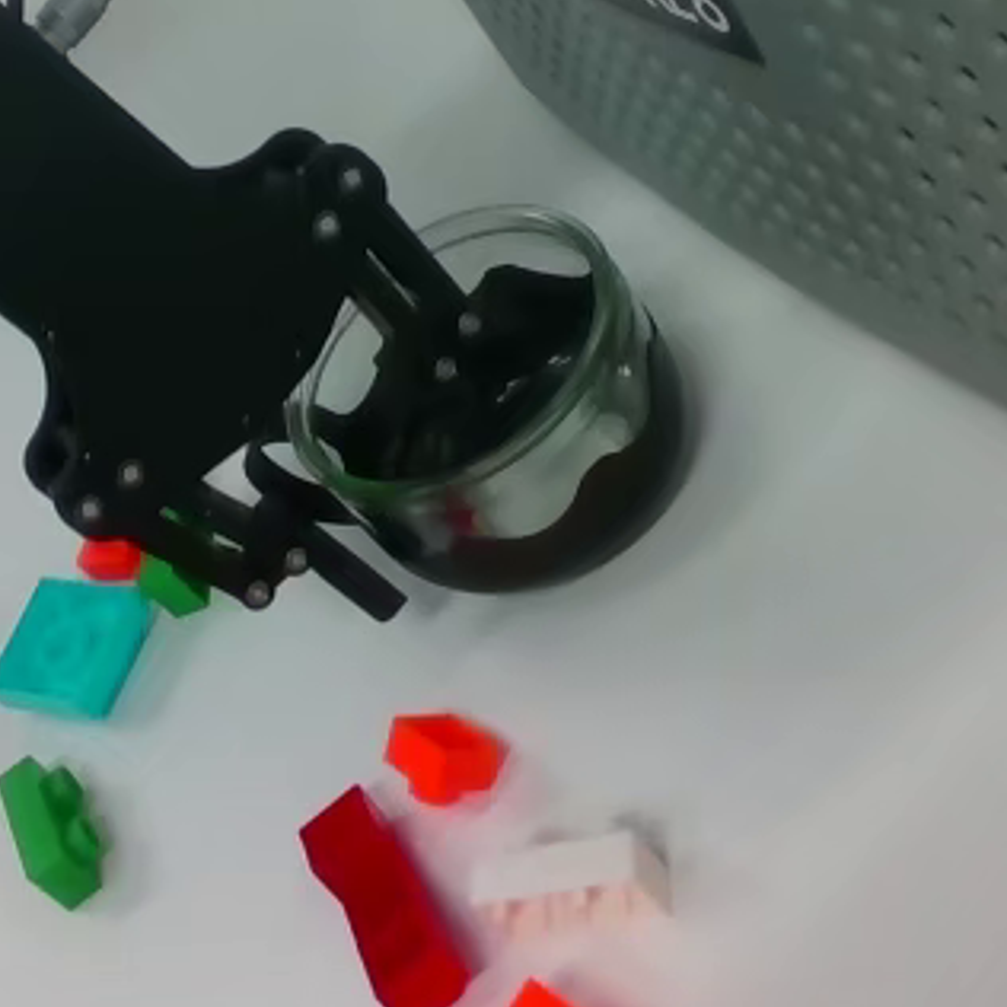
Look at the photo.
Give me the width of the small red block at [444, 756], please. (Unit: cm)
2.3 cm.
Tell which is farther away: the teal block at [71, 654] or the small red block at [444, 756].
The teal block.
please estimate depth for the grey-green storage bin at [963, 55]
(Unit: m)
0.261 m.
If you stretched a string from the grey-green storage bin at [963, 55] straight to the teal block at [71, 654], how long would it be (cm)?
25.8 cm.
